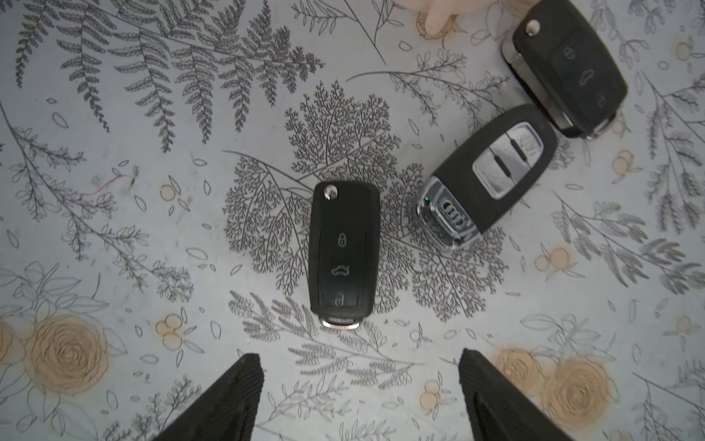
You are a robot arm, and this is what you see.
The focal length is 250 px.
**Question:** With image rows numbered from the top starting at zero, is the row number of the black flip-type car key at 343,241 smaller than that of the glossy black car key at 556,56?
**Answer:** No

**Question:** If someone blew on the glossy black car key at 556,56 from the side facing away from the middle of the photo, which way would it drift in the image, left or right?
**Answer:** Left

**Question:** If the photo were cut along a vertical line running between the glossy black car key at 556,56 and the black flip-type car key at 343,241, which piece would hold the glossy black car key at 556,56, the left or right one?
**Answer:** Right

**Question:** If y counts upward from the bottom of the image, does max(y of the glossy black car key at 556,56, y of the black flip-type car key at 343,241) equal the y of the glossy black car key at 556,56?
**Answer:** Yes

